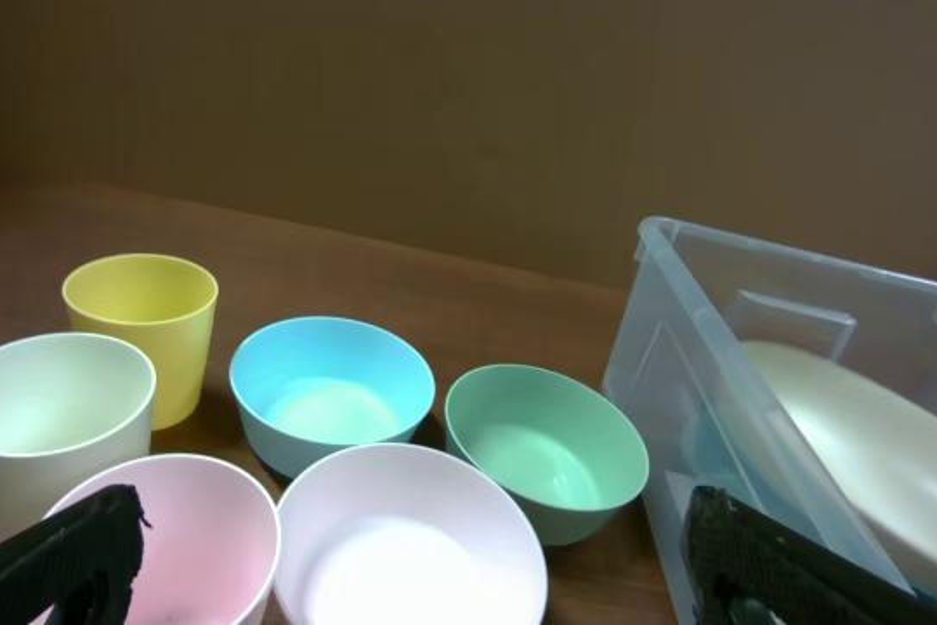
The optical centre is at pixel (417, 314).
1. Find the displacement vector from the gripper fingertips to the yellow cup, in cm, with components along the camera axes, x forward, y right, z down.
(23.9, -16.4, -4.4)
